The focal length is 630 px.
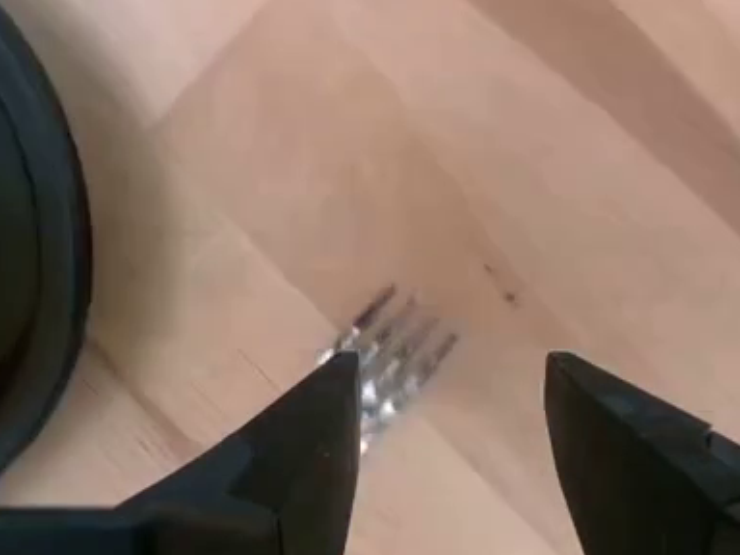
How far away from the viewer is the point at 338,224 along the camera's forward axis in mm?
144

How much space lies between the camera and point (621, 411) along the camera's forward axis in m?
0.080

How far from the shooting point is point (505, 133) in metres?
0.136

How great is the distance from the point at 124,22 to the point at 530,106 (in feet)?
0.308

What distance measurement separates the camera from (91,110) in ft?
0.484

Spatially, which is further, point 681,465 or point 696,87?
point 696,87

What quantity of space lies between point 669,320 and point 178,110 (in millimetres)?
122

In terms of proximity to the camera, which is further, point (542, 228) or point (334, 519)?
point (542, 228)

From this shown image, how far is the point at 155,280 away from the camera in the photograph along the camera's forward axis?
152 millimetres

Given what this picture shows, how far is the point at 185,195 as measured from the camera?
0.485ft

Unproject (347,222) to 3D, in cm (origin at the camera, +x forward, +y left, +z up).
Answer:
(14.3, 0.5, 1.3)

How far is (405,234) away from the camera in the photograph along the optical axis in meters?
0.142

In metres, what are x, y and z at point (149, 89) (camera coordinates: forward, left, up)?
(0.145, 0.051, 0.043)

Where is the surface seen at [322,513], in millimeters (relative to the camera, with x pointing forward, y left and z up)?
(75, 6, -28)

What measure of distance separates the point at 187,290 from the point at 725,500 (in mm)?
122

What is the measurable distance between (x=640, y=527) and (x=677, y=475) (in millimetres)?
12

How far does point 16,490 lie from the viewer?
0.166 metres

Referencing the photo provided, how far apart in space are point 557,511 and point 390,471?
4.1 cm

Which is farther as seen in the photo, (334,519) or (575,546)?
(575,546)

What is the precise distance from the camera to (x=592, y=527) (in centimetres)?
8.6

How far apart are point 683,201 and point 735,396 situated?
0.046 meters
